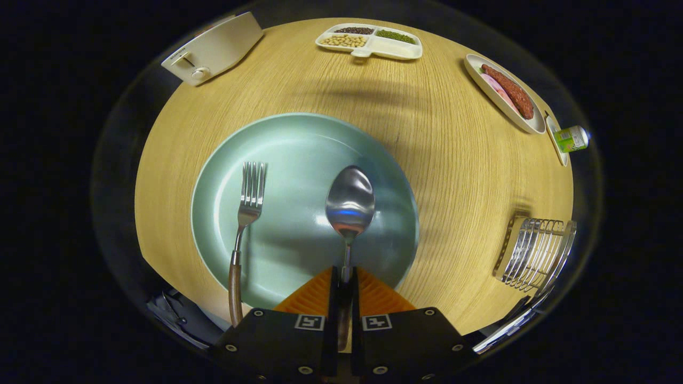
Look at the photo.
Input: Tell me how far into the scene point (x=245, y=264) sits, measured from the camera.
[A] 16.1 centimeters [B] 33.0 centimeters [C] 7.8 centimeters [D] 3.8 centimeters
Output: A
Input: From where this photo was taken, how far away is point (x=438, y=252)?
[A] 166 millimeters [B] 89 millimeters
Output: A
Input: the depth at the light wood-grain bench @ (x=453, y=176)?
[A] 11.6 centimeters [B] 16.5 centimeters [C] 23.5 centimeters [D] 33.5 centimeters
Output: B
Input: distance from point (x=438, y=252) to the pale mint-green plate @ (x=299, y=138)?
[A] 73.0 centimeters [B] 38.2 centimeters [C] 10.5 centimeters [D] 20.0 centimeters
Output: D
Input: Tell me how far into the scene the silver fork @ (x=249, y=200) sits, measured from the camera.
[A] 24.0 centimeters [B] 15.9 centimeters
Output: B
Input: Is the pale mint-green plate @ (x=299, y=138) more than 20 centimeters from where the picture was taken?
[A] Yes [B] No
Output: B
